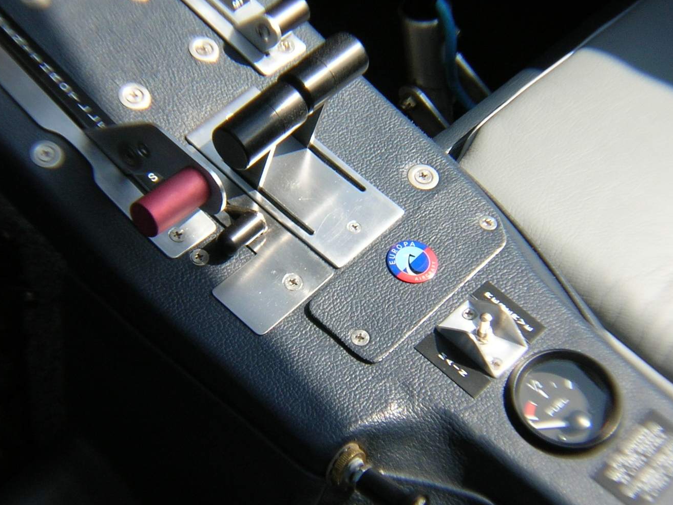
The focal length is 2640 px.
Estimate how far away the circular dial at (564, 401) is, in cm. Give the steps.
Opposite edges: (510, 401), (617, 401)
Actual size ≈ 5.5 cm
Size in the image = 617 − 510 = 107 px
Distance = focal length × actual size / size in the image = 2640 × 5.5 / 107 = 135.7 cm
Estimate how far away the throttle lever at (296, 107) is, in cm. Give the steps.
Opposite edges: (220, 157), (361, 43)
Actual size ≈ 9.3 cm
Size in the image = √((361 − 220)² + (157 − 43)²) = 181 px
Distance = focal length × actual size / size in the image = 2640 × 9.3 / 181 = 135.6 cm
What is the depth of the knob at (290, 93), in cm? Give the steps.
Opposite edges: (221, 157), (361, 44)
Actual size ≈ 9.3 cm
Size in the image = √((361 − 221)² + (157 − 44)²) = 180 px
Distance = focal length × actual size / size in the image = 2640 × 9.3 / 180 = 136.4 cm
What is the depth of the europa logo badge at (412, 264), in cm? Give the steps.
Opposite edges: (386, 261), (438, 261)
Actual size ≈ 2.7 cm
Size in the image = 438 − 386 = 52 px
Distance = focal length × actual size / size in the image = 2640 × 2.7 / 52 = 137.1 cm
